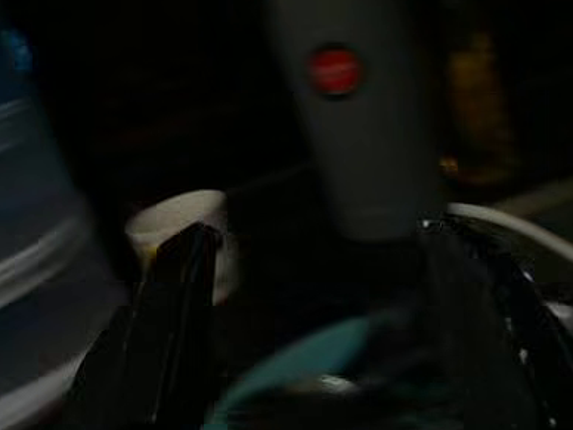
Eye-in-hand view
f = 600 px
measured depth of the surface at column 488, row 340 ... 3.2 in
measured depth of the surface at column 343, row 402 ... 12.3 in
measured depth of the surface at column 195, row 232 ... 3.9 in
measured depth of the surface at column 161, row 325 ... 3.1 in
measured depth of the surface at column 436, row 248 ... 4.2 in
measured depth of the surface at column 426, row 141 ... 20.8 in
